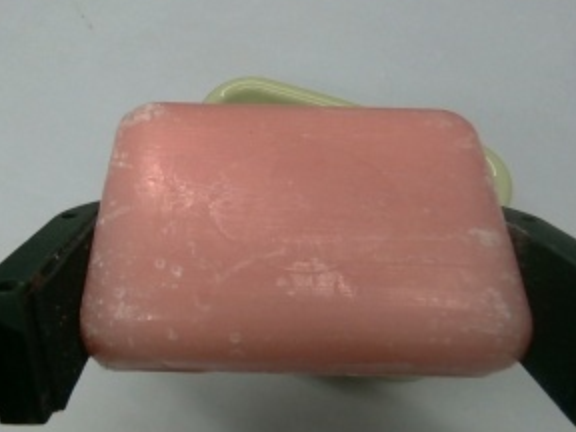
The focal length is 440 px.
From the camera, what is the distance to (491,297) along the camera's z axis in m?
0.072

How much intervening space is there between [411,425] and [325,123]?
0.111 m

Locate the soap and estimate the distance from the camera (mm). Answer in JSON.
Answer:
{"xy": [303, 241], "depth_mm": 74}

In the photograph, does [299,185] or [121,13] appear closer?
[299,185]

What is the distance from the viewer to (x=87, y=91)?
23.7 cm

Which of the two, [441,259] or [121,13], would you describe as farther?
[121,13]

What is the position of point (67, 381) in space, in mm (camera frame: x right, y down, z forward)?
(-37, 28, 70)

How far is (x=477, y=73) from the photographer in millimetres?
226

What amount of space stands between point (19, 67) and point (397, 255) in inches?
10.72

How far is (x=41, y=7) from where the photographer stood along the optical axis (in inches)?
11.06

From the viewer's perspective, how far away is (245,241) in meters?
0.073

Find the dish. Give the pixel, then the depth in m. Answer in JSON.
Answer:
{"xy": [273, 91], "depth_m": 0.183}

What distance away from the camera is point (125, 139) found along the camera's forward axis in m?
0.083

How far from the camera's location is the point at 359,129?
8.6cm

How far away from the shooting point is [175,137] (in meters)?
0.082

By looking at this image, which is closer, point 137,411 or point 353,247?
point 353,247

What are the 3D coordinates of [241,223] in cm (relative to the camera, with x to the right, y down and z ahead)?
(-0.8, 0.1, 7.4)

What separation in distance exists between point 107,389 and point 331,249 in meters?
0.125

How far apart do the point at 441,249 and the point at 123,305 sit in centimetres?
5.3
